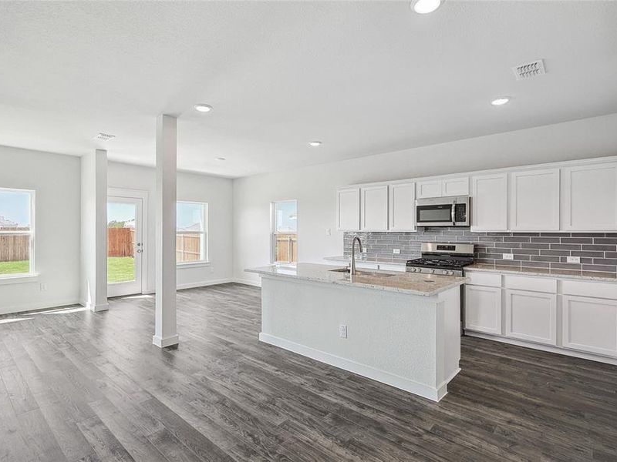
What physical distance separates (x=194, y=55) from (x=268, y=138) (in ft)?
7.48

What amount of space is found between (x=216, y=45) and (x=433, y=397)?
3071 millimetres

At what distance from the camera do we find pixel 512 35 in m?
2.26

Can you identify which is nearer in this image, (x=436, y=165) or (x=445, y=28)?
(x=445, y=28)

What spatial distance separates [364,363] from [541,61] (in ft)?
9.27

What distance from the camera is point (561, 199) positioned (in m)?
3.83

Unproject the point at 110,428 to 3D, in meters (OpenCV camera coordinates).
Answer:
(-1.34, 1.34, 2.29)

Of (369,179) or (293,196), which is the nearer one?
(369,179)

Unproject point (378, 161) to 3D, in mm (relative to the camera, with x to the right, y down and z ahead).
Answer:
(1181, -1187, 5841)

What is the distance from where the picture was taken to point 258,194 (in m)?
7.87

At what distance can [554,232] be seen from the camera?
3.94m

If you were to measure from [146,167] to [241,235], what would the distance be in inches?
102

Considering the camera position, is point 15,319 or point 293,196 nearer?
point 15,319

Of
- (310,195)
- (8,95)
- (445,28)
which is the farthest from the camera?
(310,195)

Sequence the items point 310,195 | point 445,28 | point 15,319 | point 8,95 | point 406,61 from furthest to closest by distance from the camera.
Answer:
point 310,195 > point 15,319 > point 8,95 > point 406,61 > point 445,28

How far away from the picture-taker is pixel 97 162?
18.0ft

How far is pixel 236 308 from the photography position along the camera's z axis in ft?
18.9

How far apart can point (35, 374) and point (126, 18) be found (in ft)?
10.4

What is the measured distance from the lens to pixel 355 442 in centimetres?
216

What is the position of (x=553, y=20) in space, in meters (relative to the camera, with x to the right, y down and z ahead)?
(1.48, -1.27, 2.10)

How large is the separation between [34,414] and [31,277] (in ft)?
12.9

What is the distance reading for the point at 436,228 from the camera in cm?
511

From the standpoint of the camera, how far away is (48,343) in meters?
3.92
